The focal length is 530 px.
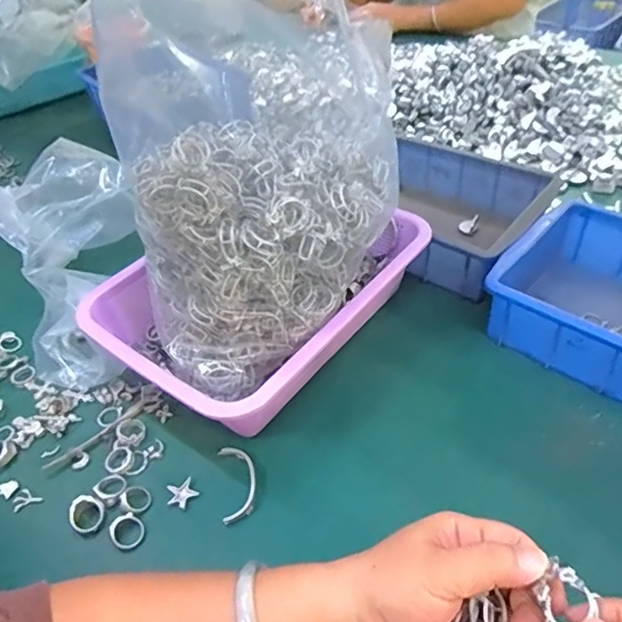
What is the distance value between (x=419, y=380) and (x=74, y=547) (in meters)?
0.308

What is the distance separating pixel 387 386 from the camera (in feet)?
1.575

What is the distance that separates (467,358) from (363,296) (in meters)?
0.119

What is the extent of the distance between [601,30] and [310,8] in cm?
176.0

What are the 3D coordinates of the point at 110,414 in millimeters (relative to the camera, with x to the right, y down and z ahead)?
(-183, 95, 485)

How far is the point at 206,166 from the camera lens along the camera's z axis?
34.6 centimetres

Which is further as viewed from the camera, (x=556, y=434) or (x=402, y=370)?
(x=402, y=370)

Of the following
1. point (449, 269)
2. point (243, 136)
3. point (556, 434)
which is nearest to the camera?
point (243, 136)

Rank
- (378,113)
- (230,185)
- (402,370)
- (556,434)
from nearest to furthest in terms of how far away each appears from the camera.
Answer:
(230,185)
(556,434)
(402,370)
(378,113)

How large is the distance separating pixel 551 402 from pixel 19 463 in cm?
45.8

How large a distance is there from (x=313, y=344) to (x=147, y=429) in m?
0.172

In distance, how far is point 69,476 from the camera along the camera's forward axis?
0.442 metres

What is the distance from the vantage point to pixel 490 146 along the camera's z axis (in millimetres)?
738

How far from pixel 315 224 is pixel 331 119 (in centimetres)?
51.6

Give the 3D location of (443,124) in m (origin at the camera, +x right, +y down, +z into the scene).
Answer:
(0.192, -0.271, 0.769)

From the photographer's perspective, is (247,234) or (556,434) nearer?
(247,234)

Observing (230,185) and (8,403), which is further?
(8,403)

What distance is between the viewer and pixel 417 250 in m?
0.500

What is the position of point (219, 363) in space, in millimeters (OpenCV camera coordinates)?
(-74, 43, 427)

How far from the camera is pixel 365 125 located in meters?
0.813

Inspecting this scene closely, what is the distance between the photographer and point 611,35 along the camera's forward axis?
219.2 cm

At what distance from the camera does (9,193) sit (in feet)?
2.118

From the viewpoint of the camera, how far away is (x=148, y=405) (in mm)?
484
